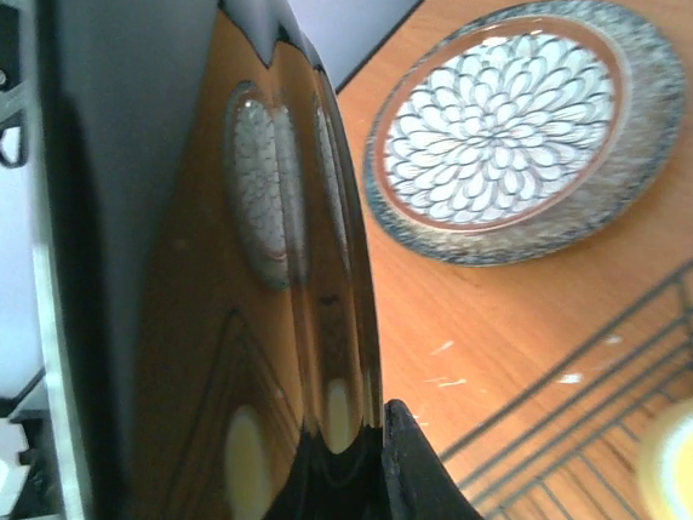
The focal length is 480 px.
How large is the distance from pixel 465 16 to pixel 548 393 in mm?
413

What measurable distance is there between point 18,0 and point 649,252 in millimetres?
388

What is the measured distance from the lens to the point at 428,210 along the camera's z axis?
40.8 cm

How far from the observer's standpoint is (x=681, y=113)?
13.29 inches

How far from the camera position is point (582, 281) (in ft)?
1.16

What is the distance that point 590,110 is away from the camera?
14.26 inches

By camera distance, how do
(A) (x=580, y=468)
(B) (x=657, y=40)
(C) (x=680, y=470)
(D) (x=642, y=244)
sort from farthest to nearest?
(B) (x=657, y=40)
(D) (x=642, y=244)
(A) (x=580, y=468)
(C) (x=680, y=470)

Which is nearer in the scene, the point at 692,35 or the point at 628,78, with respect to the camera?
the point at 628,78

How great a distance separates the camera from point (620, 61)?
0.35 m

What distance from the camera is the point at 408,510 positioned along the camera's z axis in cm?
5.6

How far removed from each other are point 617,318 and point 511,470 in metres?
0.13

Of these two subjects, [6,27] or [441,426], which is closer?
[6,27]

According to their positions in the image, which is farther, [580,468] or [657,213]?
[657,213]

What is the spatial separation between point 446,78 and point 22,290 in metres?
0.61

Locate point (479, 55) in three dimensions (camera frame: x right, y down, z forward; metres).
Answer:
(0.119, -0.184, 0.425)

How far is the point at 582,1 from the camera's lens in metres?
0.42

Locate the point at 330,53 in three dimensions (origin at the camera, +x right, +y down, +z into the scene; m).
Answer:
(-0.023, -0.280, 0.640)

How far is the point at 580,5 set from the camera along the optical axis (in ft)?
1.39

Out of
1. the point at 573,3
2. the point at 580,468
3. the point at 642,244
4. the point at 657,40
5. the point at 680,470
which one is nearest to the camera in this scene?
the point at 680,470

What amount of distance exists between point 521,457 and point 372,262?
0.21m

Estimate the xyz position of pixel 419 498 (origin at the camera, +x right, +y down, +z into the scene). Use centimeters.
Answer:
(0.9, 2.9, 5.8)

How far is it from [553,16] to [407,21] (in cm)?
22.4

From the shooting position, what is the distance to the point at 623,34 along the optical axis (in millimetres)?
391
